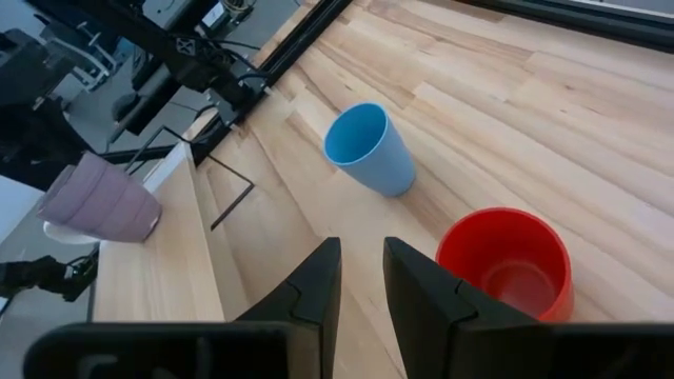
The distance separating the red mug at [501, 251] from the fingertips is 0.230 m.
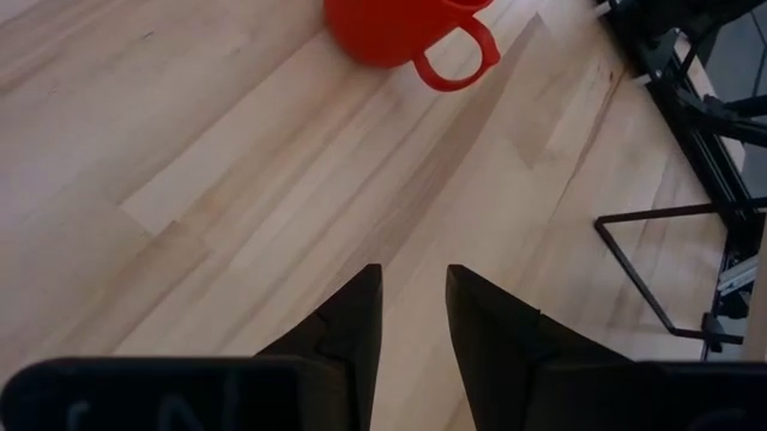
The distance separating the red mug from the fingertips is 0.193 m.
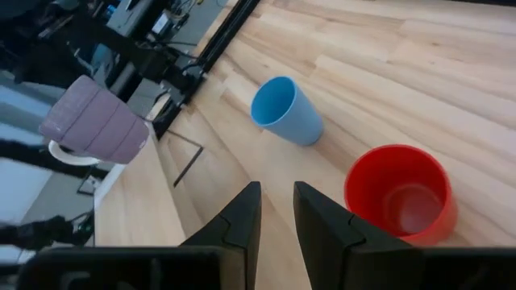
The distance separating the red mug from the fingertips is 0.248 m.
